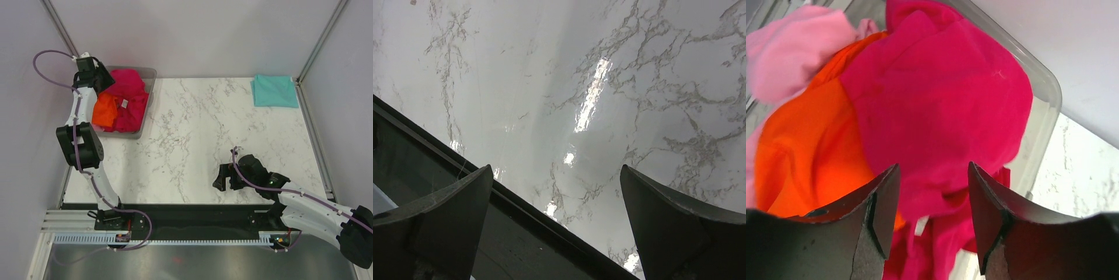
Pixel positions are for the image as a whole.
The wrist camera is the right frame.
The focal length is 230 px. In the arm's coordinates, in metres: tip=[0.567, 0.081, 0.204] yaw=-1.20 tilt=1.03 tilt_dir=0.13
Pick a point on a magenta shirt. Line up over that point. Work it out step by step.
Magenta shirt: pixel (938, 99)
Spot straight below the gripper: (912, 168)
Gap right in the image ~ 0.022 m
Gap up in the image ~ 0.061 m
Image right, in the arm's axes = (cos(yaw), sin(yaw)) = (cos(-1.20), sin(-1.20)) = (0.362, -0.932)
Image up, in the arm's axes = (-sin(yaw), cos(yaw)) = (0.932, 0.362)
Move = gap right * image right + gap up * image up = 0.022 * (0.362, -0.932) + 0.061 * (0.932, 0.362) = (0.065, 0.002) m
New position = tip + move = (0.567, 0.081) + (0.065, 0.002) = (0.632, 0.083) m
Distance to move = sqrt(0.065**2 + 0.002**2) = 0.065 m
Lined up already (within 0.02 m)? 0.065 >= 0.02, so no
